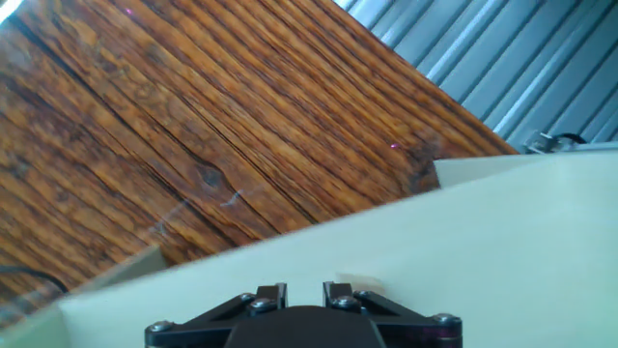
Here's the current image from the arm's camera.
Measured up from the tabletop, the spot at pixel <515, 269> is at 10.2 inches.
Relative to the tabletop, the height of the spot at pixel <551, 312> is 10.2 inches.
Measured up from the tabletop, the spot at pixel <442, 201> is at 10.0 inches.
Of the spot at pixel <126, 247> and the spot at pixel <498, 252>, the spot at pixel <498, 252> is higher.
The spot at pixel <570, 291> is 10.2 inches above the tabletop.
